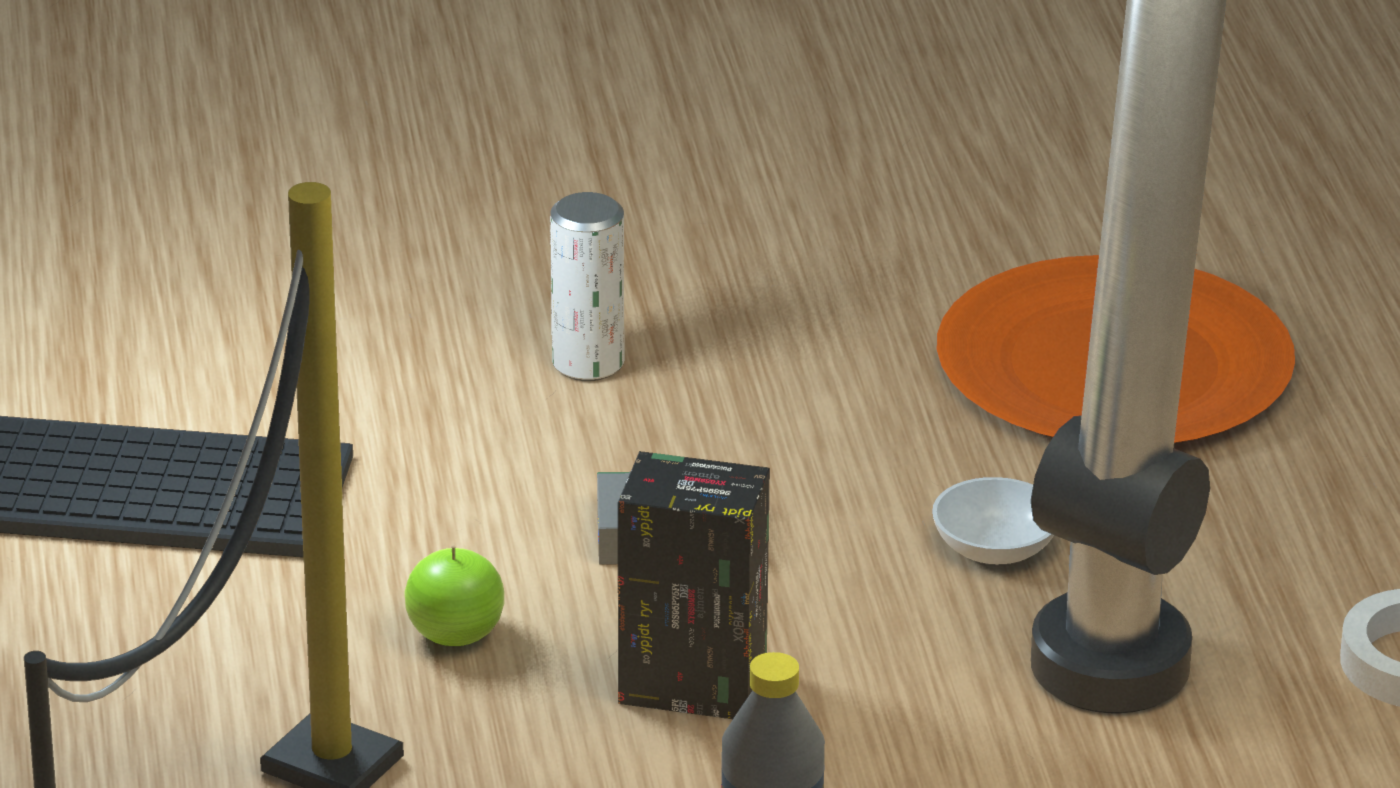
How far does the camera sit from the point at column 753, row 393? Spell it out.
=> Three hundred seventy-six centimetres
How far does the point at column 327, row 550 lie from the point of view of this shot? Spell it out.
=> Three hundred twenty-seven centimetres
Please report the distance between the lens and the can seen at column 587, row 286. Spell it out.
=> Three hundred seventy-two centimetres
how far between the bowl seen at column 989, row 520 and the point at column 1087, row 541
Spell it out.
=> Twenty-four centimetres
Which is nearest the camera out of the plate seen at column 1045, row 341 and the bottle seen at column 773, row 732?
=> The bottle
Check: the bowl seen at column 989, row 520 nearer than 140 centimetres to camera? Reply YES or NO.
=> NO
Find the depth of the point at column 219, row 448. Spell it out.
=> Three hundred sixty-six centimetres
